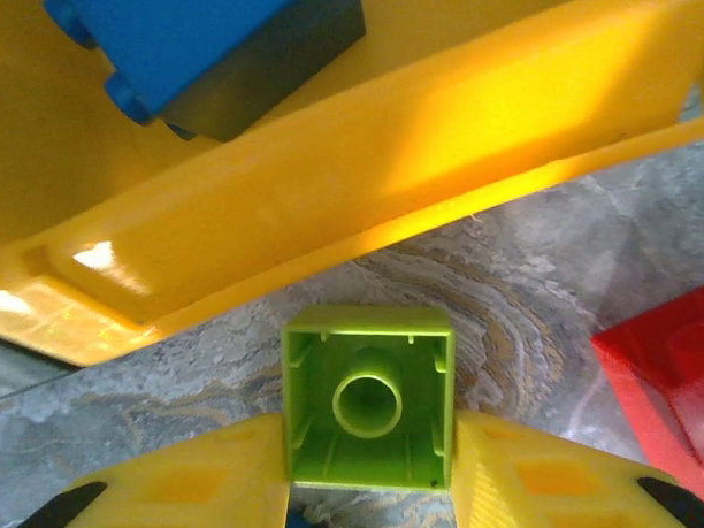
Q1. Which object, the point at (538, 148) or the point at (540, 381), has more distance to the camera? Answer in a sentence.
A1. Depth comparison of the point at (538, 148) and the point at (540, 381): the farther is the point at (540, 381).

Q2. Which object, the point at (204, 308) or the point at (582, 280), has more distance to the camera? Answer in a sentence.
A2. When the point at (204, 308) and the point at (582, 280) are compared by camera distance, the farther is the point at (582, 280).

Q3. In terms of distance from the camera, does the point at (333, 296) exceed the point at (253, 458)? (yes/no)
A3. yes

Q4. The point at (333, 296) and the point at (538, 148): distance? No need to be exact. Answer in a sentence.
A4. Going straight from the point at (333, 296) to the point at (538, 148) covers 6 centimetres.

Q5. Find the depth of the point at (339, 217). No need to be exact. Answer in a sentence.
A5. Relative to the camera, the point at (339, 217) sits at a depth of 7 centimetres.

